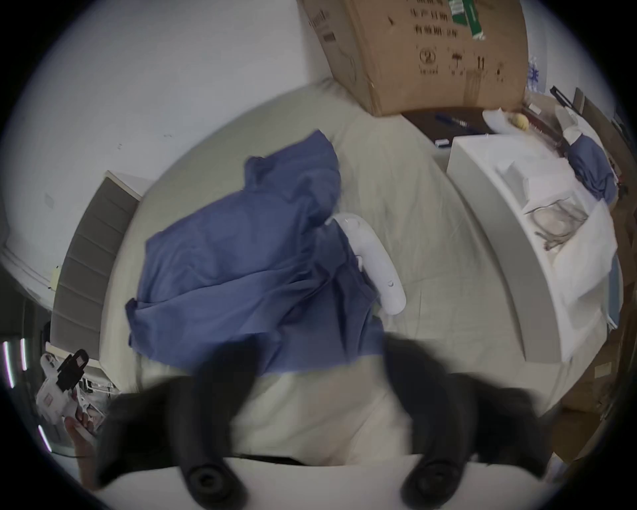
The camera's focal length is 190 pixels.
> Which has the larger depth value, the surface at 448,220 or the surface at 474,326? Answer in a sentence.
It would be the surface at 448,220.
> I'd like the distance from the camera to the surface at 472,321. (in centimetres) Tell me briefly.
About 14.8 cm from the camera.
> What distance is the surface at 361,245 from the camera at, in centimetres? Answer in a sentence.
It's roughly 20.2 cm from the lens.
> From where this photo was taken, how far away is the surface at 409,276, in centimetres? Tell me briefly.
About 19.3 cm.
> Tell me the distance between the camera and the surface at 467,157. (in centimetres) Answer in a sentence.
The depth is 16.1 cm.
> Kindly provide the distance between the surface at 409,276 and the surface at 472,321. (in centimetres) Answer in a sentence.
I'd say 8.9 cm.
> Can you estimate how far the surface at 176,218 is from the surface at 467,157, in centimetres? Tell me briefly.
Roughly 66.1 cm.
